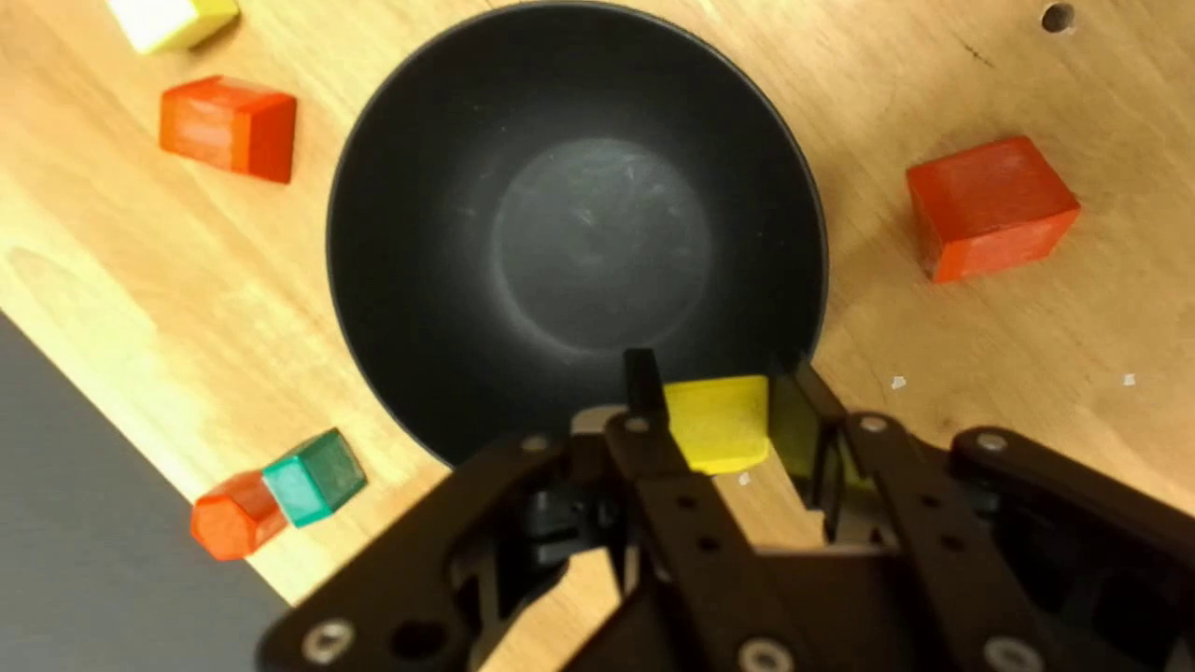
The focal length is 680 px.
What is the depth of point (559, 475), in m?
0.116
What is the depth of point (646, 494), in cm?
9.8
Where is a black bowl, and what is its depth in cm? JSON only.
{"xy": [597, 244], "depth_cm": 27.9}
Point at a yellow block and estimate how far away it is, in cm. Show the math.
Position in the image: (717, 425)
Opposite edges: (715, 379), (725, 473)
Size in pixels = sqrt((725 - 715)^2 + (473 - 379)^2) = 95 px
Physical size: about 2.3 cm
Distance from the camera = focal length * physical size / size in pixels = 680 * 2.3 / 95 = 16.5 cm
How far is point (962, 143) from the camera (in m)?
0.250
